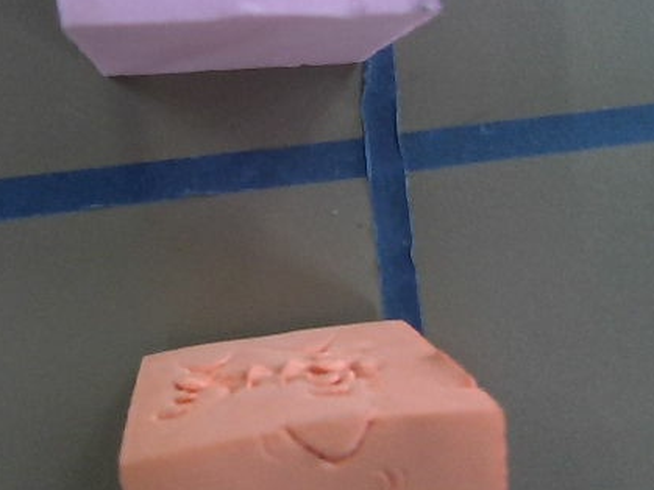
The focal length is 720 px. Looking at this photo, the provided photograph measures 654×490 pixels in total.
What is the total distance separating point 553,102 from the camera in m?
0.187

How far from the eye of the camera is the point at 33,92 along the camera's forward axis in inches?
6.33

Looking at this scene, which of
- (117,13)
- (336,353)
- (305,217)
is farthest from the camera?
(305,217)

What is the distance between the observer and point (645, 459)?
202 mm

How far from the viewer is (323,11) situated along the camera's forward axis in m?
0.115

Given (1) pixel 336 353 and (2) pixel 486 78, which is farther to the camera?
(2) pixel 486 78

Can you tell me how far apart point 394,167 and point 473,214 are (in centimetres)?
2.4

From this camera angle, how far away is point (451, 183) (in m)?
0.184

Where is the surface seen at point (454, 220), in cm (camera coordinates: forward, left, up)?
(18.5, -3.2, 0.6)

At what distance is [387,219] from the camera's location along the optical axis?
181 millimetres

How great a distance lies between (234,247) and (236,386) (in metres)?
0.044

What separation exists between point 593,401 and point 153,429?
123mm

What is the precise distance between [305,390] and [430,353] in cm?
3.0

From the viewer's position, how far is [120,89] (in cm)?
16.5

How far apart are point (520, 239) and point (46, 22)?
0.127 metres

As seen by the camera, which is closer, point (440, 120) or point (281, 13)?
point (281, 13)

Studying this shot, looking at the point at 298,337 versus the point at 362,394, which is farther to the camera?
the point at 298,337

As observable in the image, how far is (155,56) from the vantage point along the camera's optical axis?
0.463 ft

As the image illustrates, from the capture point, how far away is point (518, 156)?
18.7 cm

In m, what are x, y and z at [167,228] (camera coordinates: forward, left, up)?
(0.170, 0.038, 0.004)

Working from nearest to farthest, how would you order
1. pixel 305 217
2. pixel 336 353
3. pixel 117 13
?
1. pixel 117 13
2. pixel 336 353
3. pixel 305 217

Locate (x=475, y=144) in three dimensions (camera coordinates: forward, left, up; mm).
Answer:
(184, -37, 25)

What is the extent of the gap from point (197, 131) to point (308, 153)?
2.7cm
